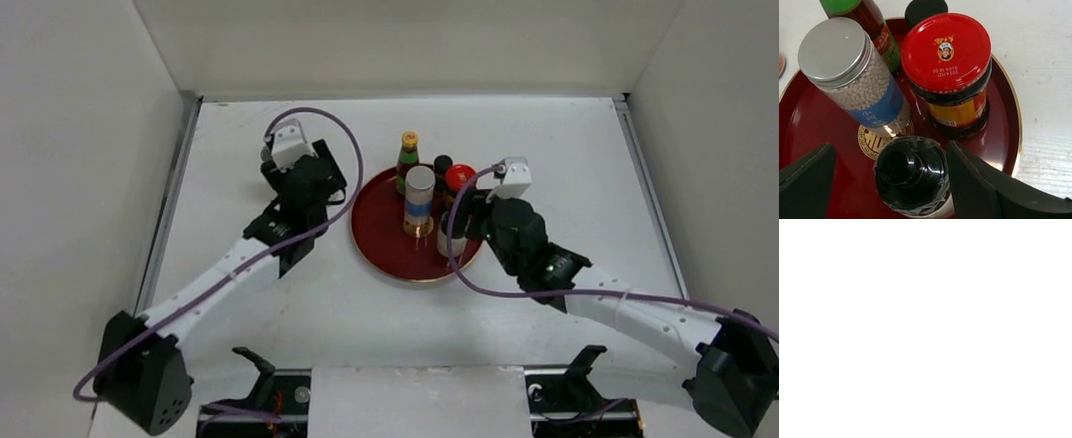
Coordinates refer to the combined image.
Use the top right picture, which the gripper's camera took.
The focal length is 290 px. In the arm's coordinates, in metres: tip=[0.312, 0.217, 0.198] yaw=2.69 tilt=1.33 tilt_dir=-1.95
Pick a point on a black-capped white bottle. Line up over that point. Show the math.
Black-capped white bottle: at (913, 170)
Going straight down, the gripper lands at: (905, 162)
Offset right in the picture: about 0.003 m
Offset up in the picture: about -0.004 m
Picture right, in the arm's axes = (cos(yaw), sin(yaw)) = (cos(2.69), sin(2.69)) = (-0.900, 0.436)
Picture up, in the arm's axes = (-sin(yaw), cos(yaw)) = (-0.436, -0.900)
Move = offset right * picture right + offset up * picture up = 0.003 * (-0.900, 0.436) + (-0.004) * (-0.436, -0.900) = (-0.001, 0.005) m
Target = tip + move = (0.312, 0.217) + (-0.001, 0.005) = (0.311, 0.222) m
Distance to move = sqrt((-0.001)^2 + 0.005^2) = 0.005 m
Lined up before the move (within 0.02 m)? 0.005 < 0.02, so yes
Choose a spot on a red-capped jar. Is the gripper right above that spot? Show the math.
Red-capped jar: at (949, 62)
Going straight down, the gripper lands at: (905, 162)
Offset right in the picture: about 0.032 m
Offset up in the picture: about 0.071 m
Picture right, in the arm's axes = (cos(yaw), sin(yaw)) = (cos(2.69), sin(2.69)) = (-0.900, 0.436)
Picture up, in the arm's axes = (-sin(yaw), cos(yaw)) = (-0.436, -0.900)
Move = offset right * picture right + offset up * picture up = 0.032 * (-0.900, 0.436) + 0.071 * (-0.436, -0.900) = (-0.060, -0.050) m
Target = tip + move = (0.312, 0.217) + (-0.060, -0.050) = (0.252, 0.167) m
Distance to move = sqrt((-0.060)^2 + (-0.050)^2) = 0.078 m
Lined up (within 0.02 m)? 0.078 >= 0.02, so no
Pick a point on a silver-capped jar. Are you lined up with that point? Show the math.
Silver-capped jar: at (851, 76)
Going straight down, the gripper lands at: (905, 162)
Offset right in the picture: about -0.040 m
Offset up in the picture: about 0.069 m
Picture right, in the arm's axes = (cos(yaw), sin(yaw)) = (cos(2.69), sin(2.69)) = (-0.900, 0.436)
Picture up, in the arm's axes = (-sin(yaw), cos(yaw)) = (-0.436, -0.900)
Move = offset right * picture right + offset up * picture up = -0.040 * (-0.900, 0.436) + 0.069 * (-0.436, -0.900) = (0.006, -0.080) m
Target = tip + move = (0.312, 0.217) + (0.006, -0.080) = (0.318, 0.137) m
Distance to move = sqrt(0.006^2 + (-0.080)^2) = 0.080 m
Lined up (within 0.02 m)? 0.080 >= 0.02, so no
